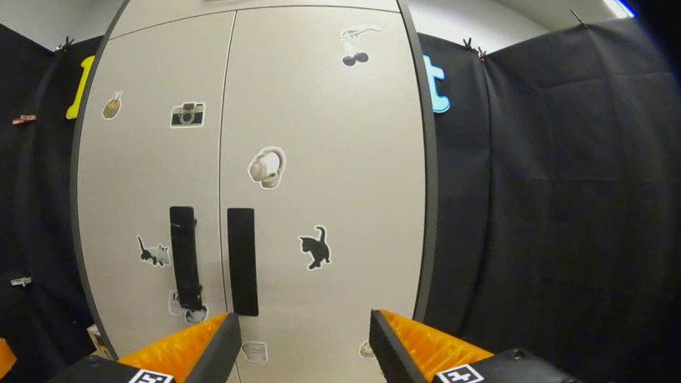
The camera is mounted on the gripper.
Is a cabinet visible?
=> Yes.
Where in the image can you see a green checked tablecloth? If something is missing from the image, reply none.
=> none
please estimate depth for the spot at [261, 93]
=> Seen from the camera, the spot at [261, 93] lies at a depth of 29.1 centimetres.
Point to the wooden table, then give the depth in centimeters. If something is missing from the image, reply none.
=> none
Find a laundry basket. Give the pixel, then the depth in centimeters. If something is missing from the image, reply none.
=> none
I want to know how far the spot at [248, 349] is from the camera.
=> The spot at [248, 349] appears at a camera distance of 29.8 centimetres.
